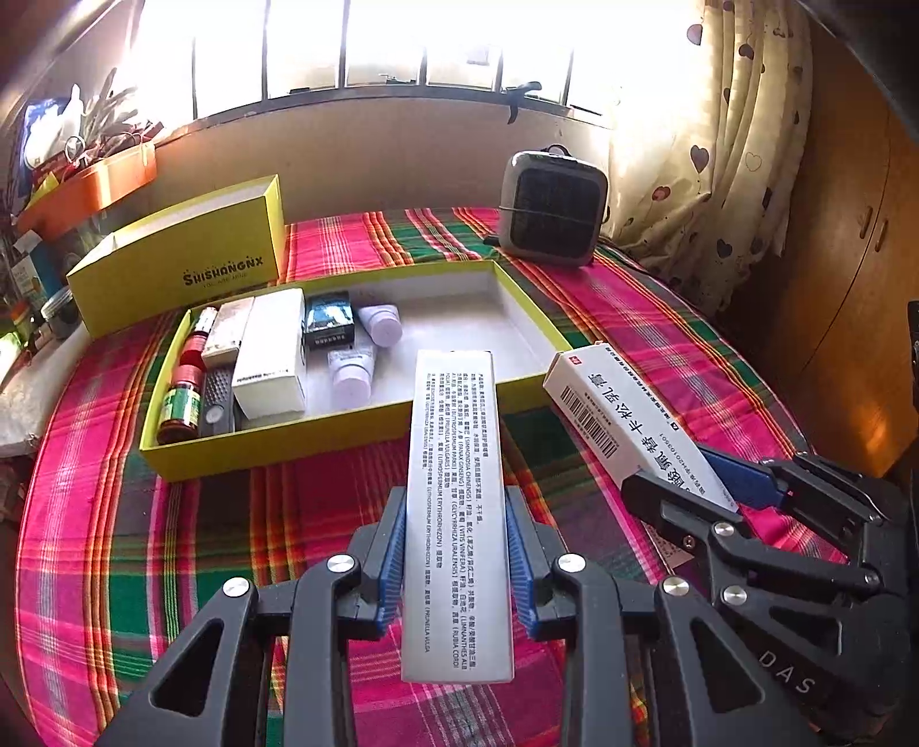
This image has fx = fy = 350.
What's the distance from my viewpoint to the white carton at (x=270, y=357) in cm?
It's about 19 cm away.

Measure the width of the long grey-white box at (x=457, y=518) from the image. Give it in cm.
Something like 3 cm.

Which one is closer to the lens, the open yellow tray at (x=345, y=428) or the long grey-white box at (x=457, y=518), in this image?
Closer: the long grey-white box

